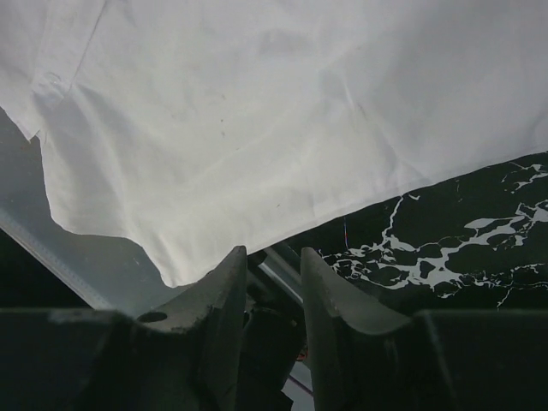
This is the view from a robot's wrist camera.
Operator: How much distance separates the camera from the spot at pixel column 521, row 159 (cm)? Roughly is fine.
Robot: 17 cm
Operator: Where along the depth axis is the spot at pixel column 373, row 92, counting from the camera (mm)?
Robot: 183 mm
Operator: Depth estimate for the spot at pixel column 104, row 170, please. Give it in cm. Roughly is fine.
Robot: 35 cm
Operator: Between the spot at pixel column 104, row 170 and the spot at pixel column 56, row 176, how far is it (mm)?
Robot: 56 mm
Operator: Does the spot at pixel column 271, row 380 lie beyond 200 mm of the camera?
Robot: yep
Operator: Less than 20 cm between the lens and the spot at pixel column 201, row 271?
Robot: nope
